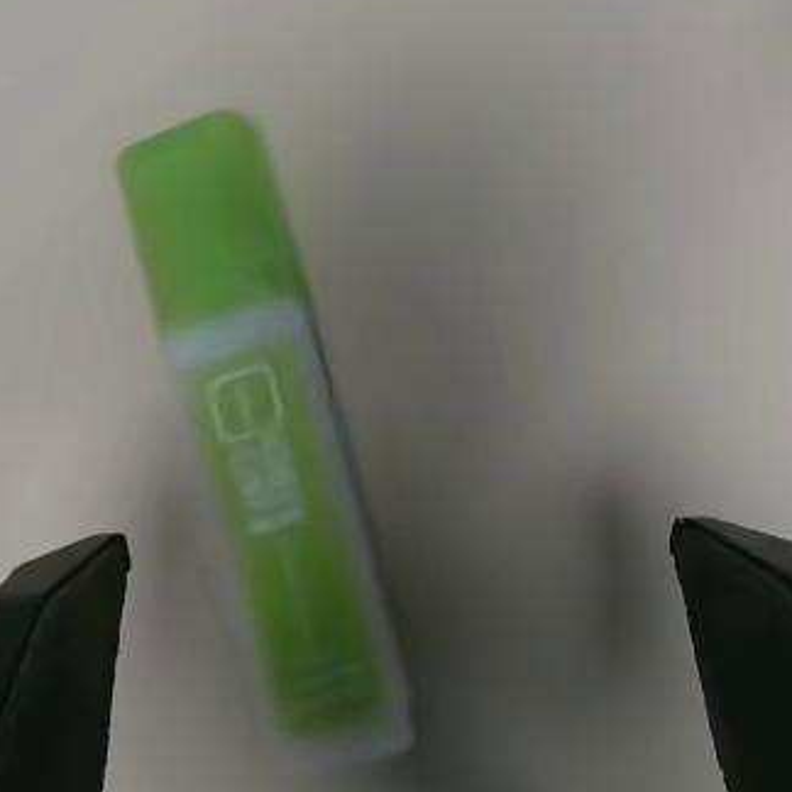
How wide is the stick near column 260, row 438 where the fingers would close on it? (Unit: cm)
2.3 cm
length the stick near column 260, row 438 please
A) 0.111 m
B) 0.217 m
A)
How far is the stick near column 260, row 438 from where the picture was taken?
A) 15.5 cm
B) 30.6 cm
A)
